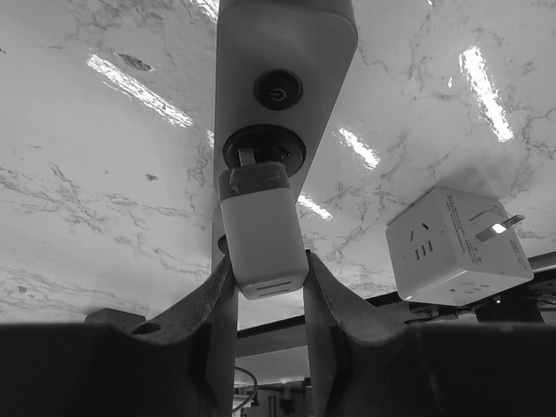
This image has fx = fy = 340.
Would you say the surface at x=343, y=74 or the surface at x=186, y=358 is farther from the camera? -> the surface at x=343, y=74
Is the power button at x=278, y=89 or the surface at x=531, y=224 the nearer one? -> the power button at x=278, y=89
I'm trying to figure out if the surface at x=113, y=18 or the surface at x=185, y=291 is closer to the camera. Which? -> the surface at x=113, y=18
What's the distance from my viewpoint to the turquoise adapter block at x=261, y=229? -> 0.12 m
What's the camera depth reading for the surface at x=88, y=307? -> 0.43 m
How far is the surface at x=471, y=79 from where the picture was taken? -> 0.15 m
